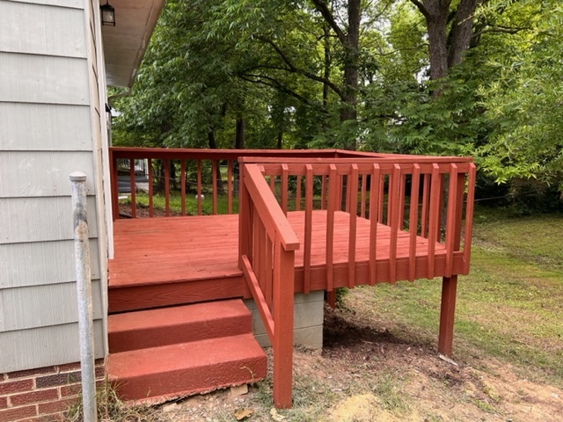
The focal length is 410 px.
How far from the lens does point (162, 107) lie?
32.4 ft

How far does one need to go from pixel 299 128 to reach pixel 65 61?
30.1 feet

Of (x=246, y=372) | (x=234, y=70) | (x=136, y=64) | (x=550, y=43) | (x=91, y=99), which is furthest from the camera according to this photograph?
(x=234, y=70)

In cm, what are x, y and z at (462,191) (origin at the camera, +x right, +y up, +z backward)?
(140, 15, -319)

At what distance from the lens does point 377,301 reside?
5.54m

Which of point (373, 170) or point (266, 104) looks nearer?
point (373, 170)

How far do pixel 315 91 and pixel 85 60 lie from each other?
11.2 meters

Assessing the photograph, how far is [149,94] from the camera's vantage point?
974 centimetres

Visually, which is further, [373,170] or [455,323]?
[455,323]

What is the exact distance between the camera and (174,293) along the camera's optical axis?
8.95 ft

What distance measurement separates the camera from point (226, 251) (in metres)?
3.49

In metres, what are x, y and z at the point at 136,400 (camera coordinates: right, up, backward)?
(-0.76, -0.99, -2.15)

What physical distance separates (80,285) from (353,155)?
3674 millimetres

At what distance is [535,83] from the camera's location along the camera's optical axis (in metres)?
3.84

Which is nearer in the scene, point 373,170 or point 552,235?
point 373,170

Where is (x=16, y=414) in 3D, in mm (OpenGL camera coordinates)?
(-1272, -977, -1970)

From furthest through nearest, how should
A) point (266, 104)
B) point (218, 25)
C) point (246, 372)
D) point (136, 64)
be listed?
point (266, 104)
point (218, 25)
point (136, 64)
point (246, 372)

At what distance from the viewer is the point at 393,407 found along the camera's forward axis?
2322 millimetres

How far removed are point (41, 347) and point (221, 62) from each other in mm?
7568

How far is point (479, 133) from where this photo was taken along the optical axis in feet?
24.8

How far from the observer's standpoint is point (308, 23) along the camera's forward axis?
35.2 feet

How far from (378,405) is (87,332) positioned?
1601mm

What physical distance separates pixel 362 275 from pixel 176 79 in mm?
7343
